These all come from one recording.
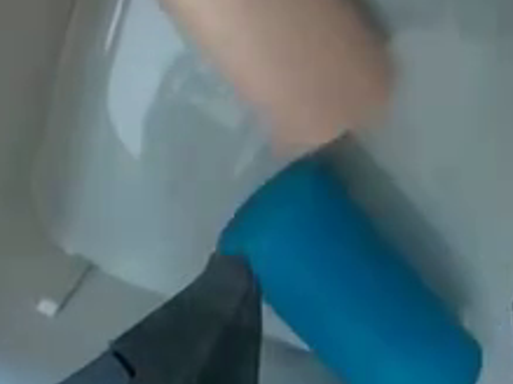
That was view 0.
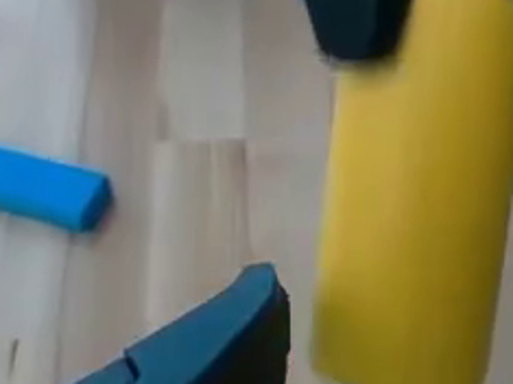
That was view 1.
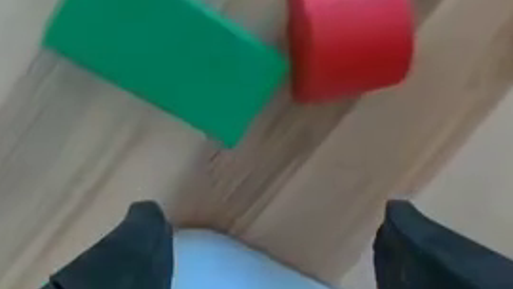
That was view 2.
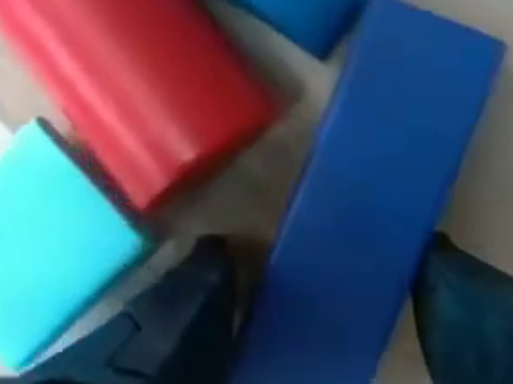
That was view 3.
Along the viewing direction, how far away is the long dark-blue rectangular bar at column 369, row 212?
~0.093 meters

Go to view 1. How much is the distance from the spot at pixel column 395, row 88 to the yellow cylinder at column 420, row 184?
~0.014 meters

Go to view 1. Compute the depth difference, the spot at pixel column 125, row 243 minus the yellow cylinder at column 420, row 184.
~0.233 meters

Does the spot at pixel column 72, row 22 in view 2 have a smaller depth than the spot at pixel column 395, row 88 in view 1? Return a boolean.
False

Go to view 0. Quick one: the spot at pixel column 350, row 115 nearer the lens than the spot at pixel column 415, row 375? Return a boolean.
True

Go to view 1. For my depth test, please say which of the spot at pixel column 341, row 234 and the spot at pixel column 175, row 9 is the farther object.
The spot at pixel column 175, row 9

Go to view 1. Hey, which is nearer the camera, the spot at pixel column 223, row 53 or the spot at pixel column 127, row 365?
The spot at pixel column 127, row 365

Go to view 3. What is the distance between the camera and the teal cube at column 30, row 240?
~0.098 meters

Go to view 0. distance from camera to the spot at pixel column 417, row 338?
~0.171 meters

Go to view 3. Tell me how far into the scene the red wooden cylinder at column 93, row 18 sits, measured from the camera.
~0.085 meters

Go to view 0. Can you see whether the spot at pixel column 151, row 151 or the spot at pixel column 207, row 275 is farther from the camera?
The spot at pixel column 151, row 151

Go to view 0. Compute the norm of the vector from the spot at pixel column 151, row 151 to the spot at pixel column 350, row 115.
~0.057 meters

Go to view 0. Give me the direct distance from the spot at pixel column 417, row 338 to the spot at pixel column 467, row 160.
~0.042 meters

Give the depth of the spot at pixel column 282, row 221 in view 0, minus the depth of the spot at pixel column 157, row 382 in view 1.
0.090 meters

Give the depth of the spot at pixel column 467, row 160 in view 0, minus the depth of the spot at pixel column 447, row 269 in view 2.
0.094 meters

